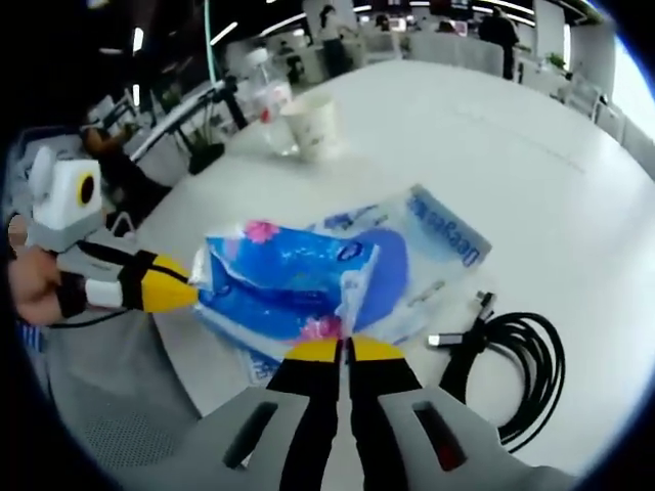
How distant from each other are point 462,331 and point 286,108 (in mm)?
319

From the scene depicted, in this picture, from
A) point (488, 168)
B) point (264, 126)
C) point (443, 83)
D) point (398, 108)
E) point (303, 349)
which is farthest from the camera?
point (443, 83)

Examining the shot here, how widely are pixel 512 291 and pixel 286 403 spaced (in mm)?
180

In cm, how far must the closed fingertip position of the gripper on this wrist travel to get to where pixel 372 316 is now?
2.3

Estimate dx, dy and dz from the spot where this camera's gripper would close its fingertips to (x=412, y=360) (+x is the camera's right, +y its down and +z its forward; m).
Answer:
(0.041, 0.029, 0.000)

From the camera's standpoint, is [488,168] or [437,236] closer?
[437,236]

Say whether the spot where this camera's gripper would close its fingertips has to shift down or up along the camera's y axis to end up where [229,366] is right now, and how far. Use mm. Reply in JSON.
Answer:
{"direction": "down", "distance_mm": 55}

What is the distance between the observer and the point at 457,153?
9.54 inches

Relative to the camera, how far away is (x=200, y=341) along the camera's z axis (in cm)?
16.7

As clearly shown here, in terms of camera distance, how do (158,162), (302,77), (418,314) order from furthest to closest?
(302,77) > (158,162) > (418,314)

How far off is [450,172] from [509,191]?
0.252ft

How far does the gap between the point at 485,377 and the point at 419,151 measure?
265 mm

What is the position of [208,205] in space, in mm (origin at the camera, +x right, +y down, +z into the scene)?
(-205, -55, 297)

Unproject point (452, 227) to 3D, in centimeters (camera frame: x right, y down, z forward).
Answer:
(9.1, -1.0, 15.4)

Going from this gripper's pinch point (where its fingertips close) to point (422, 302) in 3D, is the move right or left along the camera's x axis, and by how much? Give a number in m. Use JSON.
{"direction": "right", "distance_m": 0.051}

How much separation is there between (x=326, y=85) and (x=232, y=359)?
2.384 ft

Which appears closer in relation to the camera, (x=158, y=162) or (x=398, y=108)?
(x=398, y=108)

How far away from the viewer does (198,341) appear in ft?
0.55

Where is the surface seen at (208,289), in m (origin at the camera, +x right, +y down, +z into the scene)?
(-0.104, 0.040, 0.149)

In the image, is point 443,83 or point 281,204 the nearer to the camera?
point 281,204

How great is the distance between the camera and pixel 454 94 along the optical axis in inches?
14.87

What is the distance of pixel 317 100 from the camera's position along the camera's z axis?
25.2cm

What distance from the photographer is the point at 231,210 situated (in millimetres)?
271

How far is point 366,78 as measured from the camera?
0.55 metres

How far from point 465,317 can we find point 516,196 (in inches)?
6.30

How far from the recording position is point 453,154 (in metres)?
0.24

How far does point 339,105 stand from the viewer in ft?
1.36
